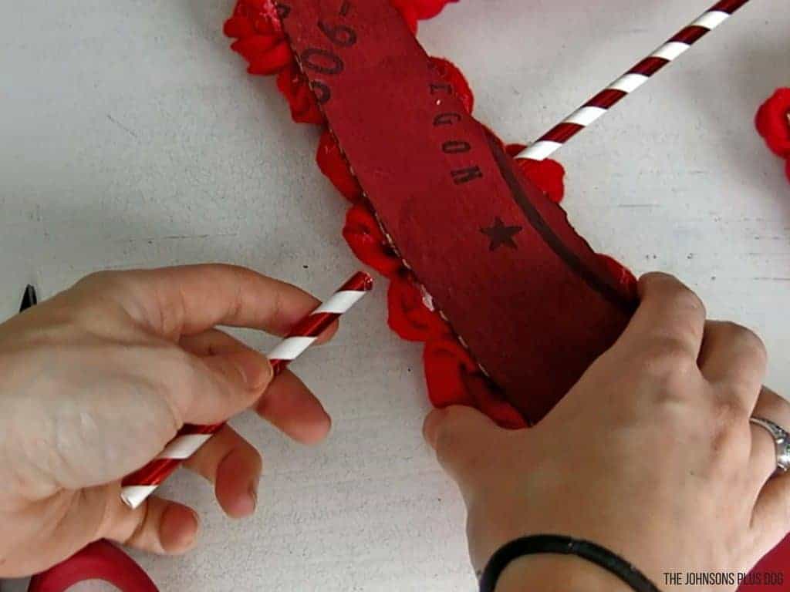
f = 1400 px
Side to side, the width of the red and white striped straw seen at <277, 359> is about 0.6 centimetres.
From where the picture was taken, the red and white striped straw seen at <277, 359> is about 40.8 centimetres away.
The scene depth at the red felt flower seen at <464, 383> is 41.2 centimetres.
